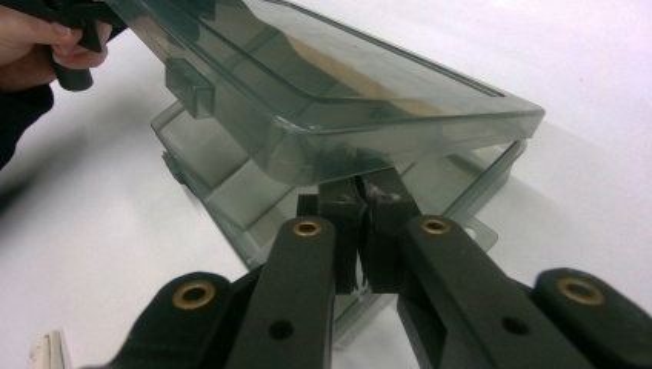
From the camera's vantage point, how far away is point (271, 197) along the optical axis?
0.21 metres

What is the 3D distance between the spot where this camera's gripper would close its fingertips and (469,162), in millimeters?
108

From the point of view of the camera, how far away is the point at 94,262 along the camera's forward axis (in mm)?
243

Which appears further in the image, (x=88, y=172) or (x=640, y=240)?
(x=88, y=172)

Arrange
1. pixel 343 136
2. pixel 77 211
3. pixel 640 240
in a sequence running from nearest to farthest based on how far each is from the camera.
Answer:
pixel 343 136 → pixel 640 240 → pixel 77 211

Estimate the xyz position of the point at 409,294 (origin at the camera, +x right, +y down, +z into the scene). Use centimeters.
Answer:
(1.8, 2.4, 7.3)

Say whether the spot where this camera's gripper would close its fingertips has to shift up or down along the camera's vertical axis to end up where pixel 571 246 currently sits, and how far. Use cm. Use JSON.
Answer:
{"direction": "down", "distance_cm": 2.2}

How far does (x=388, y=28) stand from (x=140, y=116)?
0.810 feet

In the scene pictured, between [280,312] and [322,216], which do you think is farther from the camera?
[322,216]

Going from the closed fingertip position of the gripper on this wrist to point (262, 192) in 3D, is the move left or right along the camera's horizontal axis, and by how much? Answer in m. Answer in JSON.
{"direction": "left", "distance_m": 0.047}

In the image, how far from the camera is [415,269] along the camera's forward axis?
0.07m

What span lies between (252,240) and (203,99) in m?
0.12

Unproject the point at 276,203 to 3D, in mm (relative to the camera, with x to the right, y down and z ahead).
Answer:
(-31, 12, 214)

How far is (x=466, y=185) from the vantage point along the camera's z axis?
7.24 inches

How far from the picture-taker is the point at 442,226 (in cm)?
7.5

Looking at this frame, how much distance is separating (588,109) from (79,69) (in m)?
0.36

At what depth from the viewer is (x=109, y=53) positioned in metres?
0.43

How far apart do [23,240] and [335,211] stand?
33.1cm

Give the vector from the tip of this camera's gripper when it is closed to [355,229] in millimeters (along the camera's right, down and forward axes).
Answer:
(-1, 5, -29)

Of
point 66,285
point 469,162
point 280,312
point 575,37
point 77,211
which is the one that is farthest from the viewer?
point 77,211

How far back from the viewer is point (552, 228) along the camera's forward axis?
0.524 feet

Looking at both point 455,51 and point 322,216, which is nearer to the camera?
point 322,216

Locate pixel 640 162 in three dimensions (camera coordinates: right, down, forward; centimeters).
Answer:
(15.4, -1.1, 16.2)

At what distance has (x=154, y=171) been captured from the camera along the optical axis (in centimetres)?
27.5

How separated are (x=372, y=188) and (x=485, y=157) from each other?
0.415 ft

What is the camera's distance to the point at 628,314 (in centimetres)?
5.2
